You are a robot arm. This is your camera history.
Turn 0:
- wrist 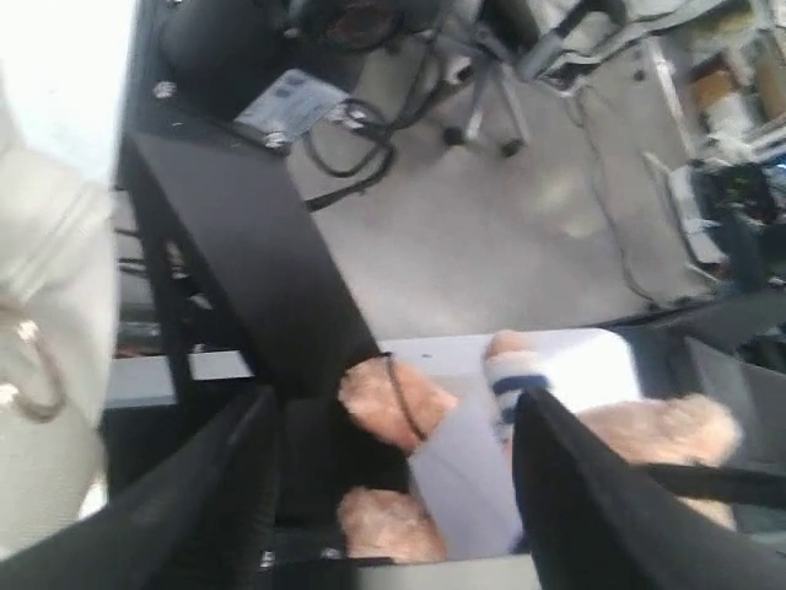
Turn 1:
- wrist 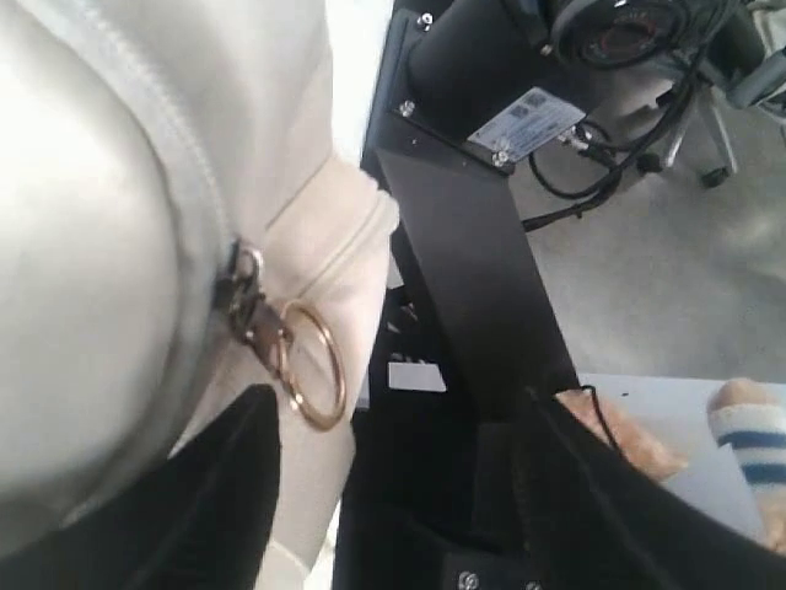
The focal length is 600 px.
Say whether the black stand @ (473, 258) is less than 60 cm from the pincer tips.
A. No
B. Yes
B
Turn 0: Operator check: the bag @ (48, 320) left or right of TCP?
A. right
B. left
B
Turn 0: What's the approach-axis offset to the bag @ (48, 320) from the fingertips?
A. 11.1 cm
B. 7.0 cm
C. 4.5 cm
C
